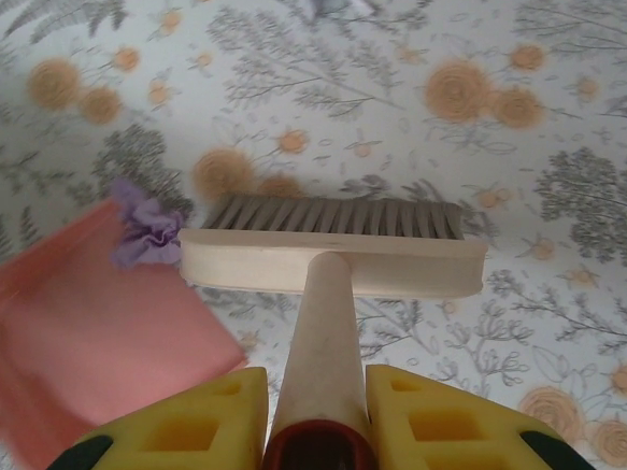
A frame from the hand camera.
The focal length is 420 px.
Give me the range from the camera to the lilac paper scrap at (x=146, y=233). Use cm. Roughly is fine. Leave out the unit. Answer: 28
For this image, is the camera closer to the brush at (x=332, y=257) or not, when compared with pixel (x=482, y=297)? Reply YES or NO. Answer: YES.
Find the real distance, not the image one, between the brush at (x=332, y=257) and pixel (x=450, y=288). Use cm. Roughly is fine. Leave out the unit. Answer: 6
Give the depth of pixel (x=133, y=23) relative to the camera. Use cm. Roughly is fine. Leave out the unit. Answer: 31
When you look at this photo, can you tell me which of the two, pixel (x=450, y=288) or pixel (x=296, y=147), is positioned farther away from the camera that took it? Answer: pixel (x=296, y=147)
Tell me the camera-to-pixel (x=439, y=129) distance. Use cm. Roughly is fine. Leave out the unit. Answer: 29
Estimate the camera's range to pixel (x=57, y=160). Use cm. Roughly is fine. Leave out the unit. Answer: 29
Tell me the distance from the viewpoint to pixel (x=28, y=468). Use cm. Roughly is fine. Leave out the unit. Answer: 26
